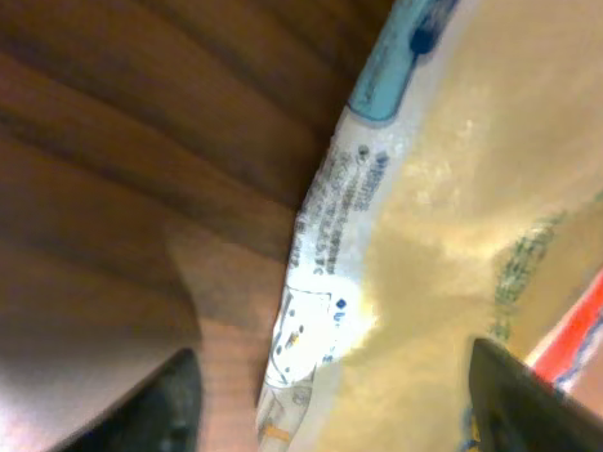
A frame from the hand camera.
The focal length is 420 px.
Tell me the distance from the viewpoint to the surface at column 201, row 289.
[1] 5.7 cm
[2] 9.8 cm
2
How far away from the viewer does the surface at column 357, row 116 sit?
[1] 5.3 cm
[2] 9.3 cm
2
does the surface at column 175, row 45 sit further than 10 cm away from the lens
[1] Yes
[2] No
2
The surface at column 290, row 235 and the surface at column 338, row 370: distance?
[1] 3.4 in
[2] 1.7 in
2
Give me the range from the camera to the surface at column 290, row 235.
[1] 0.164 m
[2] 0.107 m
2
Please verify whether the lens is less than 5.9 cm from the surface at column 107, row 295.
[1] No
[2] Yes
1
